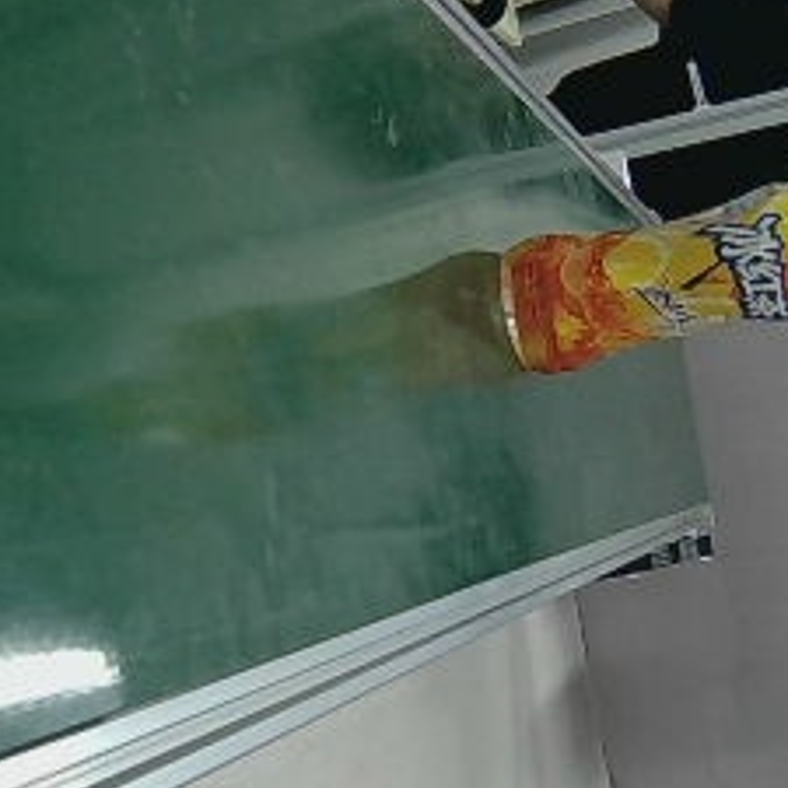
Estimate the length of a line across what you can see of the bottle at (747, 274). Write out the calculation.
Physical span ≈ 5.6 cm
Edge pixels: (734, 206), (756, 319)
Apparent span = √((756 − 734)² + (319 − 206)²) = 115 px
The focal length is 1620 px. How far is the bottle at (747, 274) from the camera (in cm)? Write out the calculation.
Depth = focal length × physical span ÷ apparent span = 1620 × 5.6 ÷ 115 = 78.9 cm
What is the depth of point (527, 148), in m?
0.87
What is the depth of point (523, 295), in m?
0.76
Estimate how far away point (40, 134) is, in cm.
30.7
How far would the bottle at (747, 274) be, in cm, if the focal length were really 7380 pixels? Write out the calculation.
Depth = focal length × physical span ÷ apparent span = 7380 × 5.6 ÷ 115 = 359.4 cm
